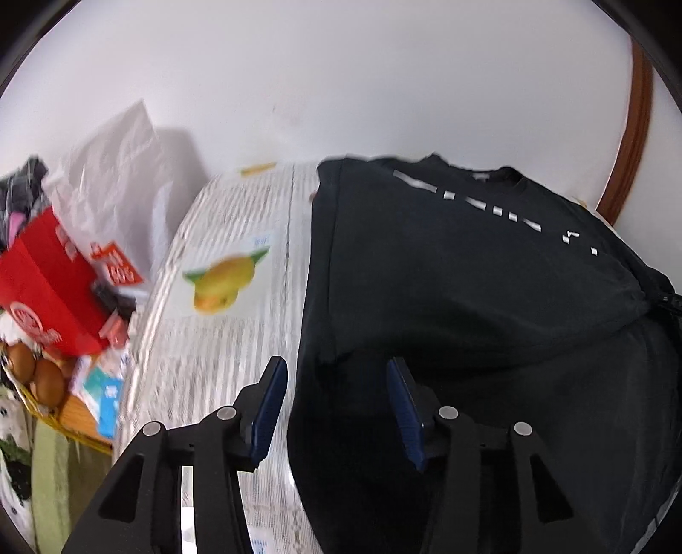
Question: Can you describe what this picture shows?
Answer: Two open black grippers are seen in front of a dark garment spread over a white, fruit-patterned table cover, with bags and eggs to the left.

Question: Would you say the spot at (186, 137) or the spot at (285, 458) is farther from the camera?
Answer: The spot at (186, 137), I'd say.

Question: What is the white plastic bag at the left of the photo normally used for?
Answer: It is normally used for carrying items such as shopping.

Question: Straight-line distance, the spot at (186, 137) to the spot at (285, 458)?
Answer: Roughly 43.0 centimetres in a straight line.

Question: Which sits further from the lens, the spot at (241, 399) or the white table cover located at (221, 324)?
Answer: The farther one is the white table cover located at (221, 324).

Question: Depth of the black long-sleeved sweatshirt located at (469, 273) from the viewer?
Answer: Around 19.6 centimetres.

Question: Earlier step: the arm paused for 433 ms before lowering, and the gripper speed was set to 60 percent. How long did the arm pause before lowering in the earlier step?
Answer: 433 ms

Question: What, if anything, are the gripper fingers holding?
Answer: The gripper fingers are open and not holding anything.

